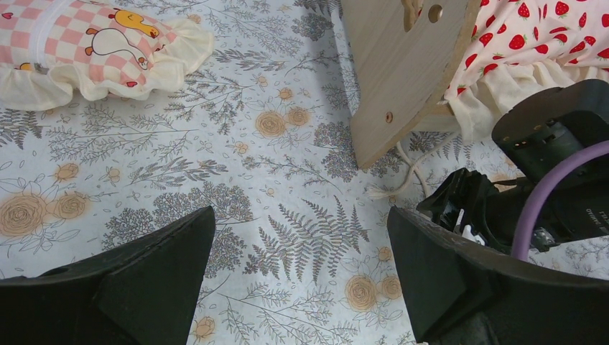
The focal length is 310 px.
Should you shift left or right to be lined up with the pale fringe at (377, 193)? Right.
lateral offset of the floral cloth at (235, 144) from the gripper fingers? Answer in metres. It comes to 0.086 metres left.
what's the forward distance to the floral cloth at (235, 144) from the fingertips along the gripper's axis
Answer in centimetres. I'd say 19.8 centimetres.
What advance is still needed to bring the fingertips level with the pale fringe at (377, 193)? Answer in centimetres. About 16.5 centimetres.
